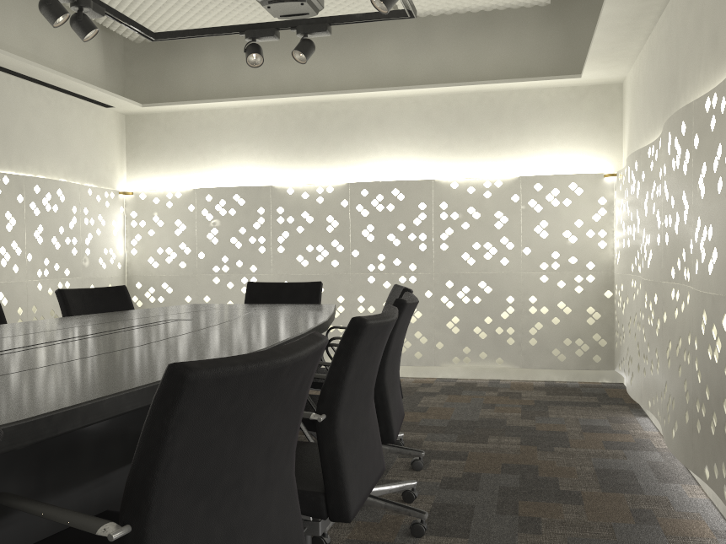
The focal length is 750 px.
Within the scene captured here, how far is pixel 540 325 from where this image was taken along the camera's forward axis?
524 cm

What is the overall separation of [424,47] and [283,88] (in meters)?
1.08

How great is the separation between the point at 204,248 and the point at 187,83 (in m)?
1.29

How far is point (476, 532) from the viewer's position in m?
2.38

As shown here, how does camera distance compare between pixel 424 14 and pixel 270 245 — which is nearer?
pixel 424 14

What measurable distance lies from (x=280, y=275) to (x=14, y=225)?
183cm

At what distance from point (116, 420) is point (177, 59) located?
457 cm

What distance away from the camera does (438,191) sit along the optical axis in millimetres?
5221

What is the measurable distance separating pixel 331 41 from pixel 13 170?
2398 millimetres

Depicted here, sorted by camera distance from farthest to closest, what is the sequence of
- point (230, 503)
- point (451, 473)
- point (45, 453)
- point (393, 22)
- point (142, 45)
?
point (142, 45) → point (393, 22) → point (451, 473) → point (45, 453) → point (230, 503)

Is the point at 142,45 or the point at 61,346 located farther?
the point at 142,45

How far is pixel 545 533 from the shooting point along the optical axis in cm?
238

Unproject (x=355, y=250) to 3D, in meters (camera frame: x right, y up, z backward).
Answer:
(-0.06, 0.16, -5.50)

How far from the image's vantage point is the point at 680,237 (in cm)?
291

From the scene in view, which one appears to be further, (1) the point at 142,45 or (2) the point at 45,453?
(1) the point at 142,45

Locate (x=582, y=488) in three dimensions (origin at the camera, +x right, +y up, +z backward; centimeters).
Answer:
(82, -81, -283)

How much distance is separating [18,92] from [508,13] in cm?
329

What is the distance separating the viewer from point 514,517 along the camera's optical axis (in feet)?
8.27

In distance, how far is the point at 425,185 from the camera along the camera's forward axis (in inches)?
206

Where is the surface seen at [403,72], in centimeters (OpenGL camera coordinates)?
(29, 143, -539)

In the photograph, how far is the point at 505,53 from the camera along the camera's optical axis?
17.2 feet

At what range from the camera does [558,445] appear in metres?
3.46

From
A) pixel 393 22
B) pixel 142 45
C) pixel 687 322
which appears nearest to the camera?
pixel 687 322
